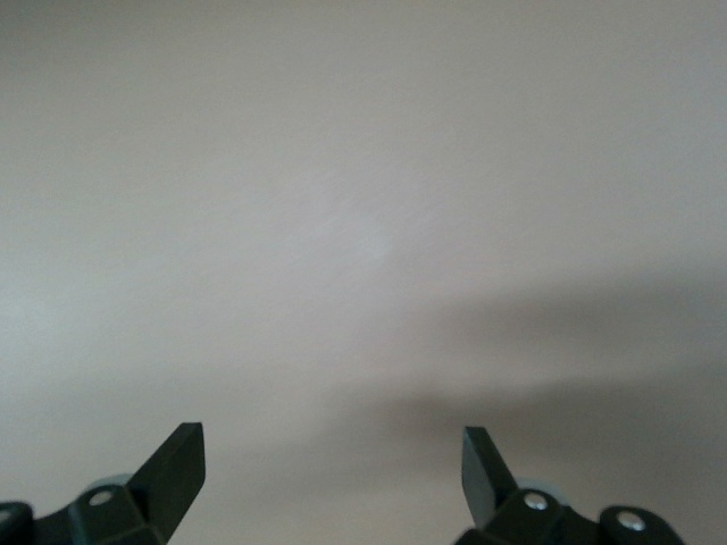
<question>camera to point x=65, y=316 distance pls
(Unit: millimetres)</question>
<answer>That's 294 millimetres.</answer>
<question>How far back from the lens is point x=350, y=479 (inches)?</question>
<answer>The depth is 10.0 inches.</answer>
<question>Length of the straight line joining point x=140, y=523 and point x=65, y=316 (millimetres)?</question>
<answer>My estimate is 251 millimetres.</answer>
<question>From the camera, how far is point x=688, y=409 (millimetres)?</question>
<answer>Somewhere near 216 millimetres.</answer>
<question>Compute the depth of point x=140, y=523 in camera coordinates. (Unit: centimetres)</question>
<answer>That's 9.7 centimetres.</answer>
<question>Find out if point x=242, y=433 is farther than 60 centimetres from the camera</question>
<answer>No.</answer>
